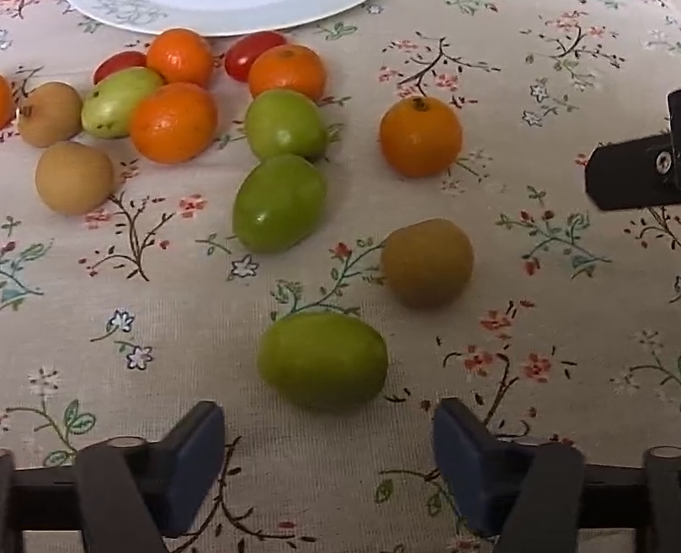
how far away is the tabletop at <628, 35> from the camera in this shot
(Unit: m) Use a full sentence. The estimated depth of the tabletop at <628, 35> from the camera is 0.316m.
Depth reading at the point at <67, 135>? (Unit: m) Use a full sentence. The estimated depth of the point at <67, 135> from the camera is 0.239m.
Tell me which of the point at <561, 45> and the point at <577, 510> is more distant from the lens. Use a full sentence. Between the point at <561, 45> and the point at <577, 510>, the object deeper in the scene is the point at <561, 45>.
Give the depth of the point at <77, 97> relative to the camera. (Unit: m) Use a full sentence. From the viewpoint of this photo, the point at <77, 97> is 0.239m away.
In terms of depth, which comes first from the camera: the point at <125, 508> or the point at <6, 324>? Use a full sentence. Checking the point at <125, 508> against the point at <6, 324>, the one with less depth is the point at <125, 508>.
